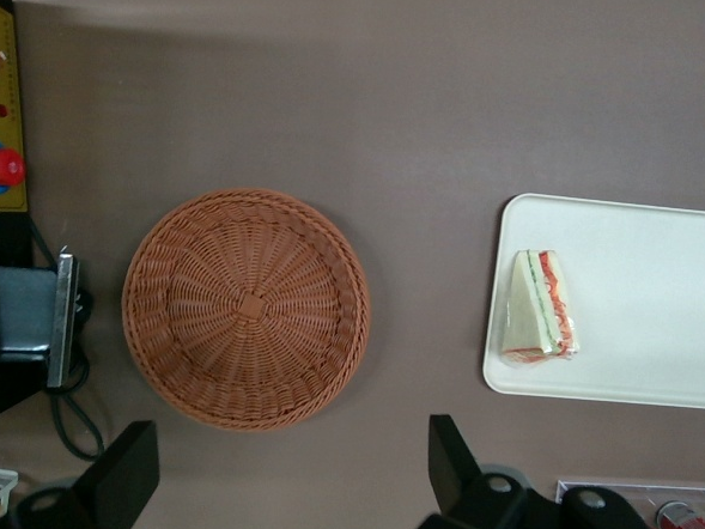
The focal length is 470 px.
What's the depth of the tray at pixel (669, 317) in this frame?
[A] 61 centimetres
[B] 226 centimetres
[C] 146 centimetres
[D] 95 centimetres
A
Find the depth of pixel (213, 206).
[A] 32 centimetres
[B] 11 centimetres
[C] 19 centimetres
[D] 55 centimetres
D
If I'm looking through this camera, how far away is pixel (77, 438)?
[A] 116 centimetres
[B] 18 centimetres
[C] 63 centimetres
[D] 34 centimetres
C
If I'm looking through this camera, how far away is pixel (234, 277)?
[A] 59 centimetres
[B] 39 centimetres
[C] 133 centimetres
[D] 88 centimetres
A
I'd like the distance from the camera to pixel (182, 8).
[A] 13 centimetres
[B] 35 centimetres
[C] 57 centimetres
[D] 21 centimetres
C
Please report the distance between the lens and pixel (582, 24).
[A] 15 centimetres
[B] 37 centimetres
[C] 24 centimetres
[D] 57 centimetres
D
